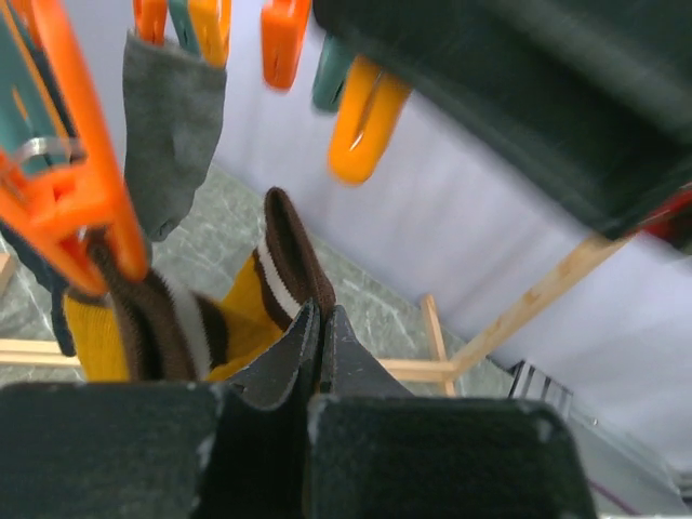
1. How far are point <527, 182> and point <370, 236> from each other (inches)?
24.3 in
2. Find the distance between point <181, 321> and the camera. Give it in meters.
0.131 m
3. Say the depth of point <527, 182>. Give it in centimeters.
8.5 cm
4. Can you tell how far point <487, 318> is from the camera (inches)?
26.3 in
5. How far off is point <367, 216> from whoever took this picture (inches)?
26.8 in
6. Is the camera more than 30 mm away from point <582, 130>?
yes
